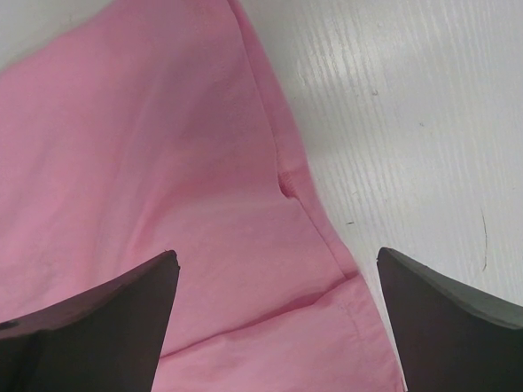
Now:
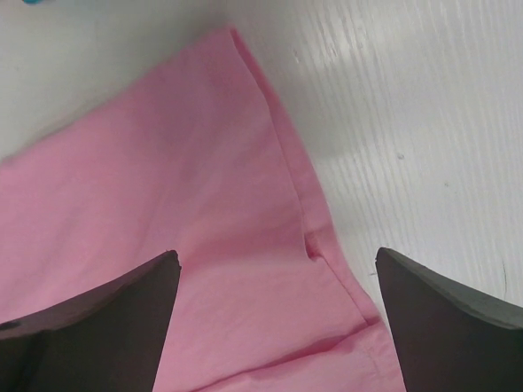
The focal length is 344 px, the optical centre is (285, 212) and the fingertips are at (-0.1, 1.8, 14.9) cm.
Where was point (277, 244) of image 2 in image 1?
[250, 184]
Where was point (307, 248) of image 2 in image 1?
[281, 189]
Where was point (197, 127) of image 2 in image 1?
[170, 54]
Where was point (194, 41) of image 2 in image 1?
out of view
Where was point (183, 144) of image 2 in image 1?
[155, 72]
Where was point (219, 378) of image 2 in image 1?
[195, 340]
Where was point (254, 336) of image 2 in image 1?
[230, 291]
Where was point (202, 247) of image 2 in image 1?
[174, 188]
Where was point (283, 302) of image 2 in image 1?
[258, 252]
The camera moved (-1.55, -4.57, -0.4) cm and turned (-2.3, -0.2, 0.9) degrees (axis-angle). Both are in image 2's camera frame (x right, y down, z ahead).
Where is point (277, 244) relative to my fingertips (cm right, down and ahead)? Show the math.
Same point in image 1: (250, 184)
Lens distortion: small
Without the rotation = (250, 184) rotated by (2.3, 0.2, -0.9) degrees = (251, 171)
Disparity in y = 171 - 244 = -73 px
Pixels from centre = 171 - 212 = -41 px
Depth = (focal length · move down - pixels from centre · move ahead) / disparity = (344 · (-4.57) - (-41) · (-0.4)) / (-73) = (-1572.08 - 16.4) / (-73) = -1588.48 / (-73) = 21.8 cm
Right of the camera = (x - centre x) · depth / focal length = (277 - 285) · 21.8 / 344 = -0.5 cm
Down from the camera = (y - centre y) · depth / focal length = (244 - 212) · 21.8 / 344 = 2.0 cm
Offset = (right, down, depth) - fingertips = (-0.5, 2.0, 21.8) - (-0.1, 1.8, 14.9) = (-0.4, 0.2, 6.9) cm
Between the fingers? no
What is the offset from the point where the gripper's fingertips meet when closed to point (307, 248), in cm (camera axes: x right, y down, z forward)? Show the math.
Same point in image 1: (281, 189)
Lens distortion: small
Without the rotation = (281, 189) rotated by (2.3, 0.2, -0.9) degrees = (282, 175)
Disparity in y = 175 - 248 = -73 px
Pixels from centre = 175 - 212 = -37 px
Depth = (focal length · move down - pixels from centre · move ahead) / disparity = (344 · (-4.57) - (-37) · (-0.4)) / (-73) = (-1572.08 - 14.8) / (-73) = -1586.88 / (-73) = 21.7 cm
Right of the camera = (x - centre x) · depth / focal length = (307 - 285) · 21.7 / 344 = 1.4 cm
Down from the camera = (y - centre y) · depth / focal length = (248 - 212) · 21.7 / 344 = 2.3 cm
Offset = (right, down, depth) - fingertips = (1.4, 2.3, 21.7) - (-0.1, 1.8, 14.9) = (1.5, 0.5, 6.8) cm
Between the fingers? no
